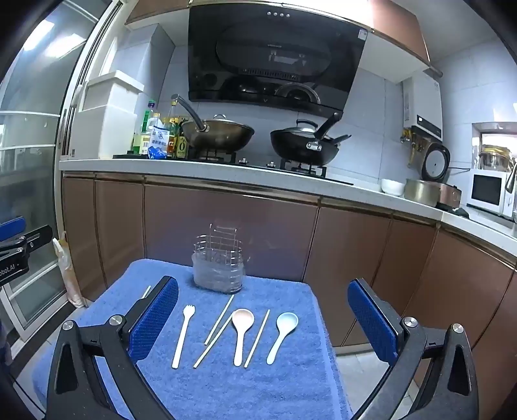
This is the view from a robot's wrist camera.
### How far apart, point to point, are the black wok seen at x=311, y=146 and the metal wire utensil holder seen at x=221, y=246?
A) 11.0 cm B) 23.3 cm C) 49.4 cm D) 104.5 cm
C

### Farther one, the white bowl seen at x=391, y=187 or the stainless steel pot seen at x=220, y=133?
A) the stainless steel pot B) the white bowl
B

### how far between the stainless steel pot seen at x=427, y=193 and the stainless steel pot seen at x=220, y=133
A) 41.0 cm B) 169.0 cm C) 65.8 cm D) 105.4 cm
D

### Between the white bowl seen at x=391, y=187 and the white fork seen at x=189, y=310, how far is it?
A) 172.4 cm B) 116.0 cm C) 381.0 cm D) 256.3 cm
B

